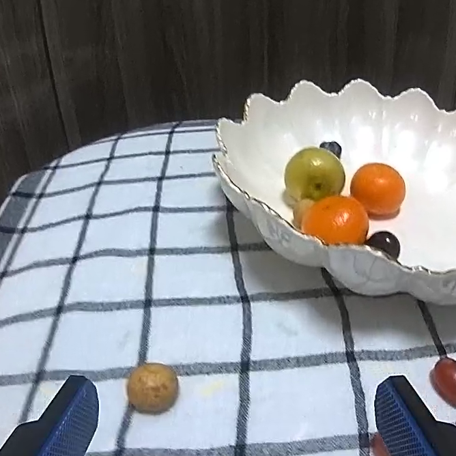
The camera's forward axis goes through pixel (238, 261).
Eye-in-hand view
(1) With the camera at the origin and axes x right, y down, z forward, what are the coordinates of the red grape in cm?
Solution: [11.9, 6.2, 20.3]
